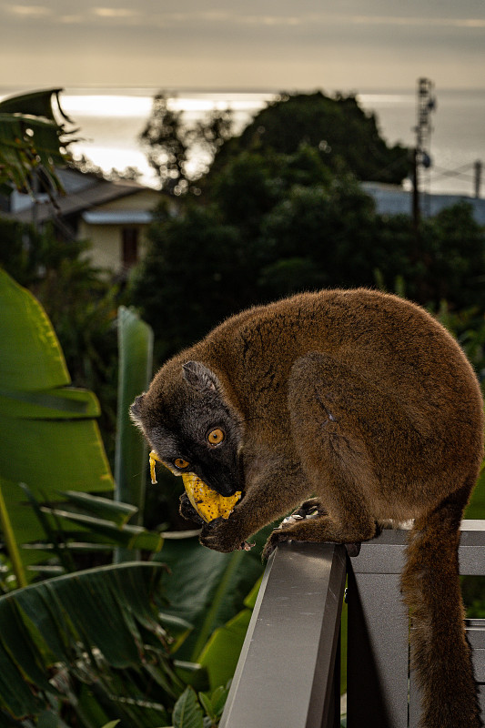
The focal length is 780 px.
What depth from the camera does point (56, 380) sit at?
4555mm

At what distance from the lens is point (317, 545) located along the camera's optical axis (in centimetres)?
200

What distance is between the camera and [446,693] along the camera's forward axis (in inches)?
66.6

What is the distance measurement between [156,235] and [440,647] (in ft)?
70.9

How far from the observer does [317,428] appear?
2326 millimetres

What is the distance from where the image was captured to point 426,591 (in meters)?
1.87

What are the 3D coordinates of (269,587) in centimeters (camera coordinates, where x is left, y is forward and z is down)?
(-6, 161, 46)

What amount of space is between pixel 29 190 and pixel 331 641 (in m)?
2.92

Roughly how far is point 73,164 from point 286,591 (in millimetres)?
3119

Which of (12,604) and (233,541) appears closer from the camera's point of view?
(233,541)

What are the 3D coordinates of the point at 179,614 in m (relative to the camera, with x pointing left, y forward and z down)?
(0.41, 5.07, 1.62)

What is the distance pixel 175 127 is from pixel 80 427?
3942 centimetres

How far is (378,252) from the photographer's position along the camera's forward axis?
21.5m

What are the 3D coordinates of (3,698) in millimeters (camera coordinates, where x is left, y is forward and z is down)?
(919, 3008, 1285)

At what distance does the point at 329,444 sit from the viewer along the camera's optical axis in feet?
7.53

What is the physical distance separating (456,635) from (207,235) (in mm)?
21011

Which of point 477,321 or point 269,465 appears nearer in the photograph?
point 269,465

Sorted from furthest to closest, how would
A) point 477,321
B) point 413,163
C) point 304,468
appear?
point 413,163, point 477,321, point 304,468

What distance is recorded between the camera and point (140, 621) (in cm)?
340

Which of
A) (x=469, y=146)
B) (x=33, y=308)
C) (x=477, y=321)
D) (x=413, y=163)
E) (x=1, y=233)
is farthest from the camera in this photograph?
(x=469, y=146)

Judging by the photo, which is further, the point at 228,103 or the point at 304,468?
the point at 228,103

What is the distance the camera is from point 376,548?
2.07 meters

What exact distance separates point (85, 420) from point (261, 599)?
3.21m
